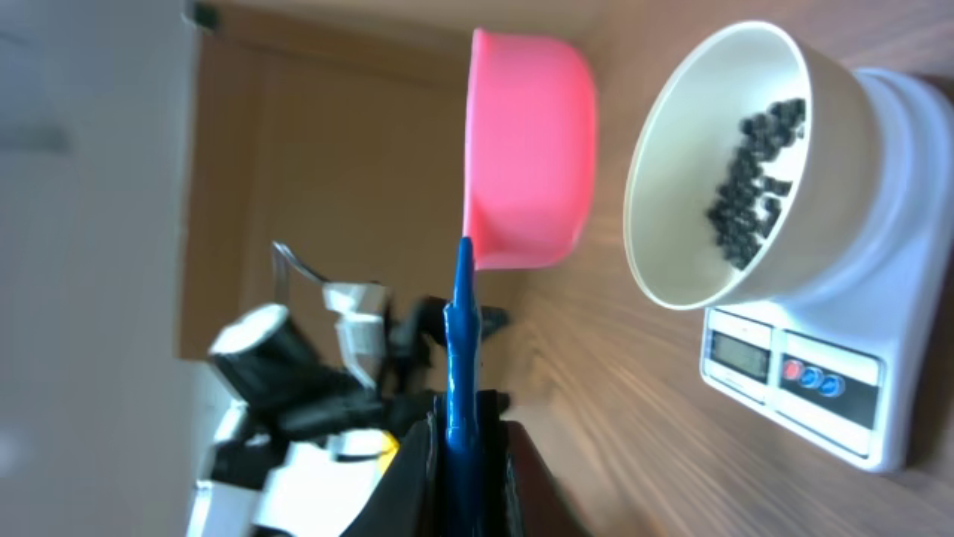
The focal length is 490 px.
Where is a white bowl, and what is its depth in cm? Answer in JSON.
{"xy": [750, 67], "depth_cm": 29.6}
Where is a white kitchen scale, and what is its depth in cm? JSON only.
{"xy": [813, 352], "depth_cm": 28.3}
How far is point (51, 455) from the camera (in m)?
2.38
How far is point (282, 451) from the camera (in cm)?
41.0
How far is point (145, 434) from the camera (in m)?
2.42
